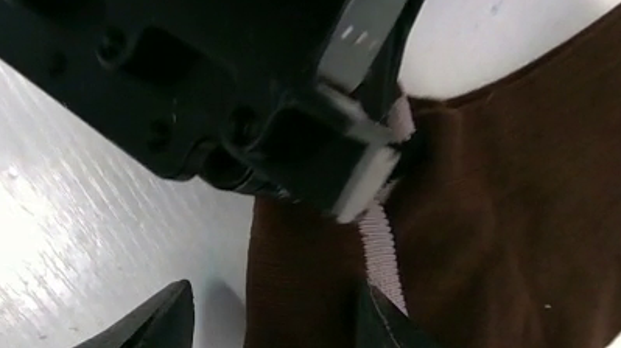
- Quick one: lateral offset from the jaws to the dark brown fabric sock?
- 8.8 cm right
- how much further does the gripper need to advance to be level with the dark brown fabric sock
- 4.4 cm
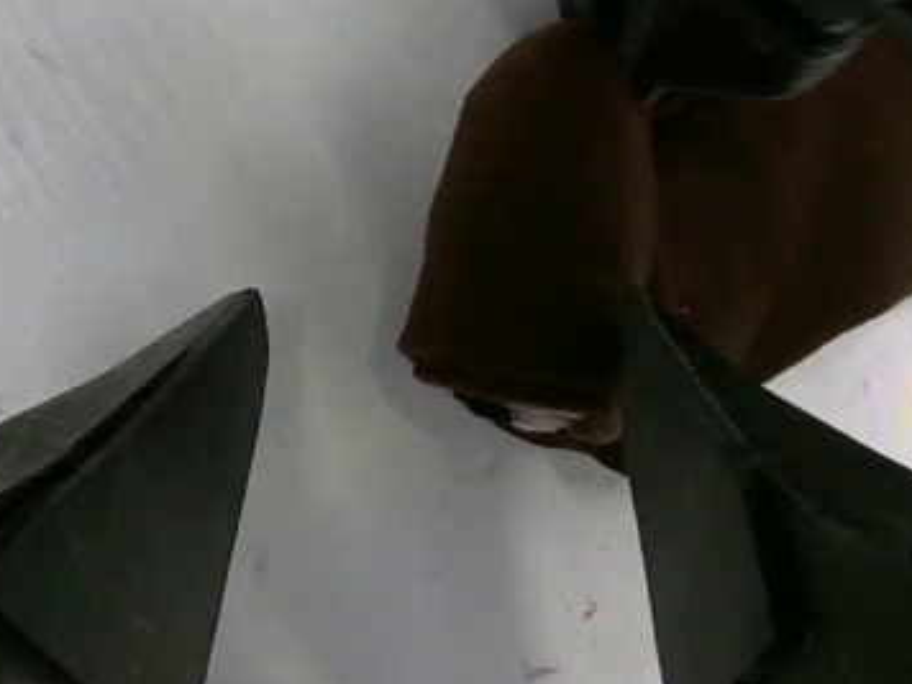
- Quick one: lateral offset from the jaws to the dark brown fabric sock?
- 6.5 cm right
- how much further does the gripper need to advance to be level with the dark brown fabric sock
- 4.4 cm
